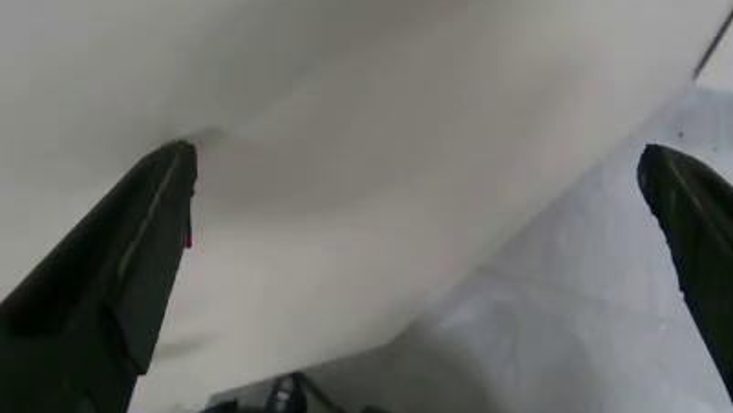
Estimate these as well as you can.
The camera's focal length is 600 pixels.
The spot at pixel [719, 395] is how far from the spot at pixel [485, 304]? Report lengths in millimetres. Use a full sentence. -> The 3D distance between the spot at pixel [485, 304] and the spot at pixel [719, 395] comes to 256 millimetres.
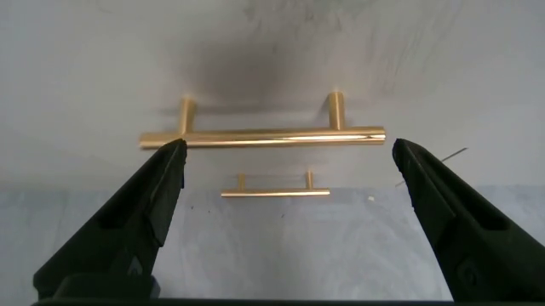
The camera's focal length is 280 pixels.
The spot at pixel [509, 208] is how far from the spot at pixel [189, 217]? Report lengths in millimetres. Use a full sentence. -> The 3D distance between the spot at pixel [189, 217] and the spot at pixel [509, 208] comes to 643 millimetres.
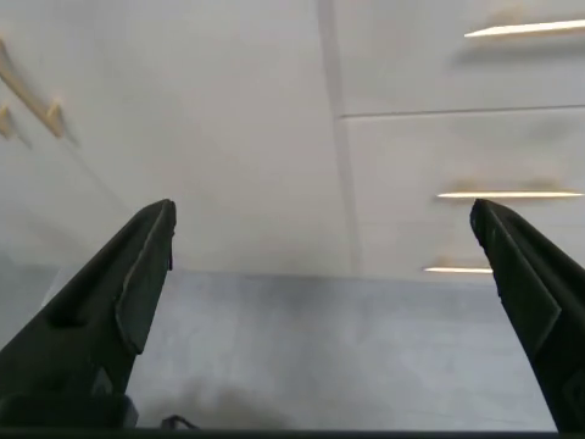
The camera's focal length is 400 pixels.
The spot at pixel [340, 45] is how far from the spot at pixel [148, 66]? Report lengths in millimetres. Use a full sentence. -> The 3D distance between the spot at pixel [148, 66] and the spot at pixel [340, 45] comes to 210 millimetres.
